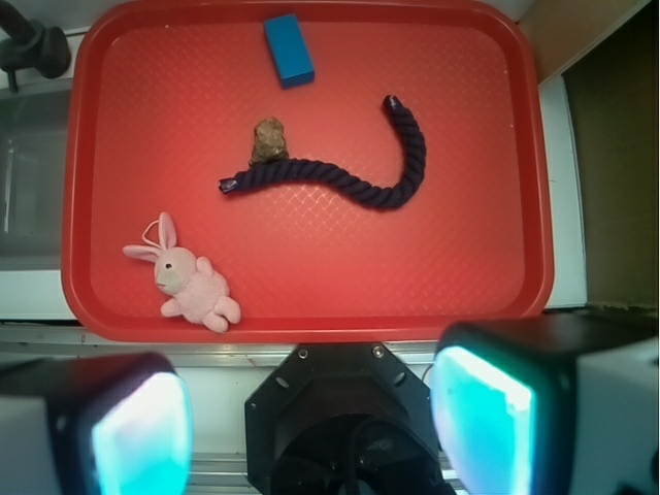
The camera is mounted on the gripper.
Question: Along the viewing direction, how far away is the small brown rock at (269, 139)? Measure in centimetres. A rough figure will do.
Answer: Approx. 27 centimetres

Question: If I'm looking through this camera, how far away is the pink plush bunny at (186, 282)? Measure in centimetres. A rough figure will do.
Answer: Approx. 26 centimetres

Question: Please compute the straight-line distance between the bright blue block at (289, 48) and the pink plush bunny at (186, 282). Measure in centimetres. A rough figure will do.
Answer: Approx. 21 centimetres

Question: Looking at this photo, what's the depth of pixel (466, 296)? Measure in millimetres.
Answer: Approx. 282 millimetres

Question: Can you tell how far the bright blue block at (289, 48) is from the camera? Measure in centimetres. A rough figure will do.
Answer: Approx. 28 centimetres

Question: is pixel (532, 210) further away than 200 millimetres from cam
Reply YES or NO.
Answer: YES

